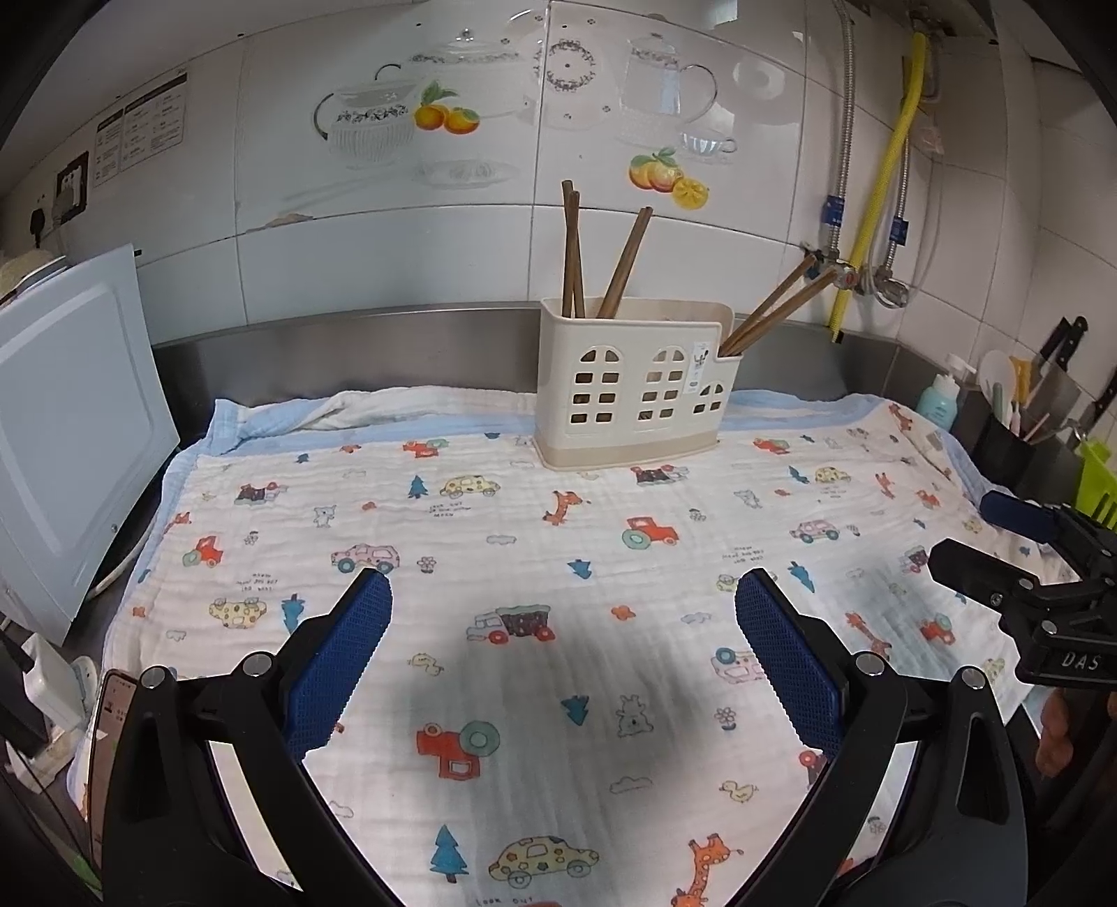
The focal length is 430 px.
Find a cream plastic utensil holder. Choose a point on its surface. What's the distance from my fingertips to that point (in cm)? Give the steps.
Where the fingertips would meet: at (563, 563), depth ≈ 13.1 cm
Cream plastic utensil holder: at (634, 388), depth ≈ 36.0 cm
Ahead = object depth - fingertip depth = 36.0 - 13.1 = 22.9 cm
Right of the fingertips ≈ 6.0 cm
Down from the fingertips ≈ -8.8 cm
Distance = √(ahead² + right² + down²) = √(22.9² + 6.0² + (-8.8)²) = 25.3 cm
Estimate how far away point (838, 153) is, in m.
0.390
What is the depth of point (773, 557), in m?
0.311
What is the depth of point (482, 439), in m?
0.420
